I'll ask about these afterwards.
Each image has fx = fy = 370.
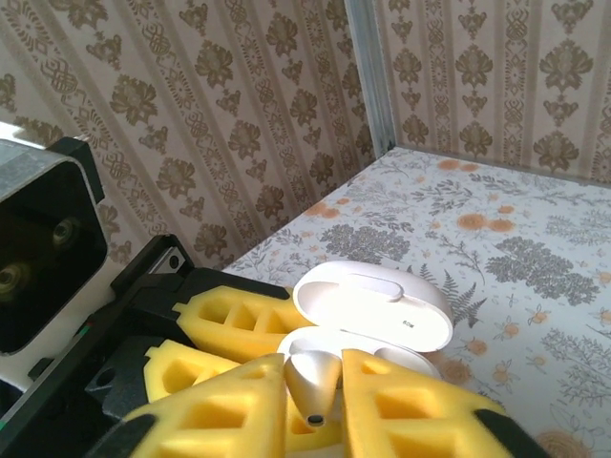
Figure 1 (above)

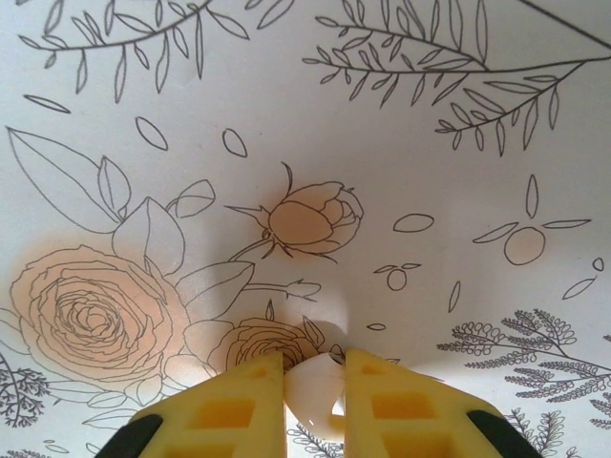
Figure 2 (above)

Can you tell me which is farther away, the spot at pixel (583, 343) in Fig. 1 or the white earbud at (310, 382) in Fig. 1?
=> I think the spot at pixel (583, 343) in Fig. 1.
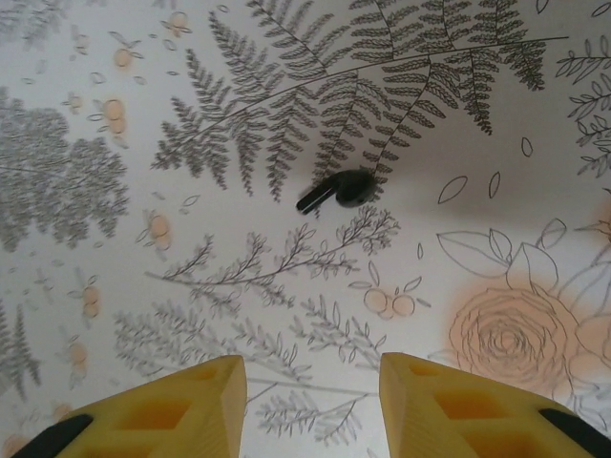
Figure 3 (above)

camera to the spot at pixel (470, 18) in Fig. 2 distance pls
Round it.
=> 6 centimetres from the camera.
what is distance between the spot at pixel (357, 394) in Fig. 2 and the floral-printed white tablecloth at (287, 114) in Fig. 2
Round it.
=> About 5 centimetres, straight-line.
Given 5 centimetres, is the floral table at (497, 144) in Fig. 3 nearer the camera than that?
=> No.
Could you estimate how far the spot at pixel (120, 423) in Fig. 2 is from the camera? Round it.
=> It's roughly 10 centimetres from the lens.
